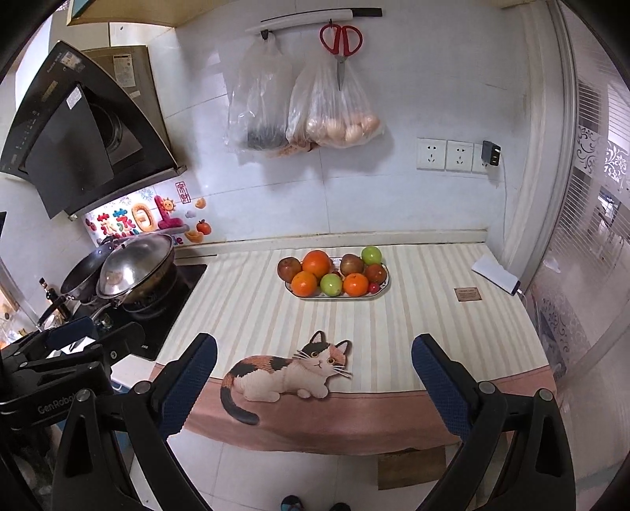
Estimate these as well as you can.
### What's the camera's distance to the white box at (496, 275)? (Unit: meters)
0.565 m, roughly.

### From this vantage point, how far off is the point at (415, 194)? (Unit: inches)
Maybe 25.6 in.

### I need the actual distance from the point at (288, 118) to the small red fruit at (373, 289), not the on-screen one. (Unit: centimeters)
44.2 cm or so.

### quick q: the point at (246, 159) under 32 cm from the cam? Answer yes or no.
no

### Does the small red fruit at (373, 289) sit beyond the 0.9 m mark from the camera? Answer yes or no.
no

